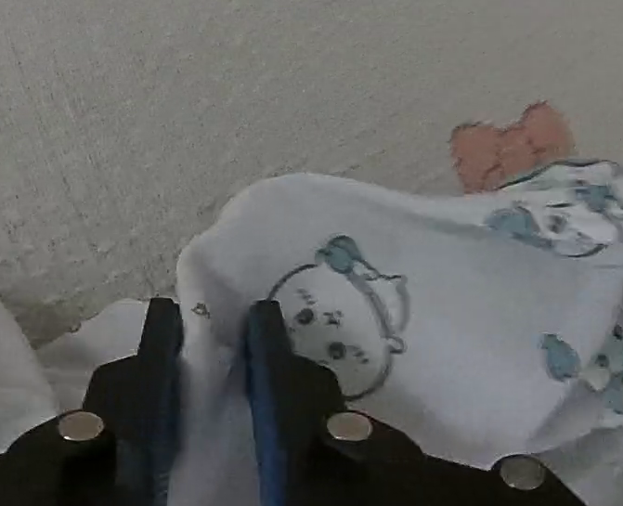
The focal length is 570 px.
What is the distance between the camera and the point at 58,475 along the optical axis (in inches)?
2.76

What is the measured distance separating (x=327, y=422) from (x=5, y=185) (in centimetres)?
11.8

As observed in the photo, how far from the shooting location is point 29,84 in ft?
0.50

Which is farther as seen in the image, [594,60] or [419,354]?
[594,60]

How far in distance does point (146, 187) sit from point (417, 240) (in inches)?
3.12

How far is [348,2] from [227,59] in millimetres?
50

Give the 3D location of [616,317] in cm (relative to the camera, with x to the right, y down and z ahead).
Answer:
(8.6, 2.1, 14.4)

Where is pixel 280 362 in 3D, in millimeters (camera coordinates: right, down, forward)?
(-5, 20, 105)

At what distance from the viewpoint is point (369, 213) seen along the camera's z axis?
0.14 metres

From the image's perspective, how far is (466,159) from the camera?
194 millimetres

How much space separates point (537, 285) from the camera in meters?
0.14

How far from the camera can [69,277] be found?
0.15 metres

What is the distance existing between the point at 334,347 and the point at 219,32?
10.5 centimetres

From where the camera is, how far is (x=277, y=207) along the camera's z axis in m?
0.13

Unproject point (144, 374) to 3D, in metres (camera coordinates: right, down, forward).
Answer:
(-0.029, 0.022, 0.097)

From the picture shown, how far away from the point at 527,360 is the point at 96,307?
118 millimetres

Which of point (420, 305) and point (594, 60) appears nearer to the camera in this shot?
point (420, 305)

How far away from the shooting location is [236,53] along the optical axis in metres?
0.17

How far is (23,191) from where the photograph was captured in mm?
150

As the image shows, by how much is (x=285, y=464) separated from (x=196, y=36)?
13.6cm

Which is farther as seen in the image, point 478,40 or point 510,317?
point 478,40
